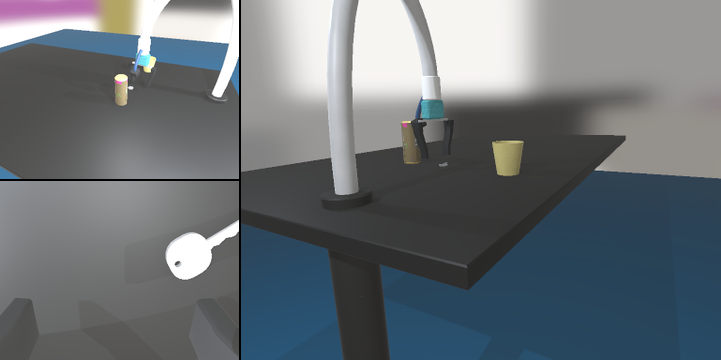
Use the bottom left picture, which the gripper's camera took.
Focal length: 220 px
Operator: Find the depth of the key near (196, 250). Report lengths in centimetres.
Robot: Around 11.9 cm.
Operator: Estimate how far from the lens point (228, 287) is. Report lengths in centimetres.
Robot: The camera is 13.4 cm from point (228, 287).
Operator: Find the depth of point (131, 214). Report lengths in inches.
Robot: It's roughly 4.4 in from the lens.
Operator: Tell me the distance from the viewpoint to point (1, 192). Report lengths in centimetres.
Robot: Its depth is about 10.4 cm.
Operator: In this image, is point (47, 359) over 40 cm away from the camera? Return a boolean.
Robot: False
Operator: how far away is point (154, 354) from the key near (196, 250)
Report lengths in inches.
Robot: About 3.3 in.
